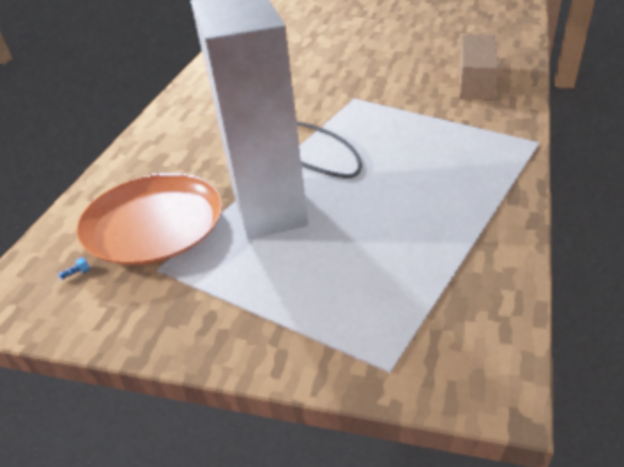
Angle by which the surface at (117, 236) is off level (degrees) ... 0
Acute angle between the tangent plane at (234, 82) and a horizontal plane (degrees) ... 90
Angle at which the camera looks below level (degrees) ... 39
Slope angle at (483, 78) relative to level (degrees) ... 90
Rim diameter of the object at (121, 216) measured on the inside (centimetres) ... 14
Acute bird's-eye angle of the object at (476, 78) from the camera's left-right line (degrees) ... 80
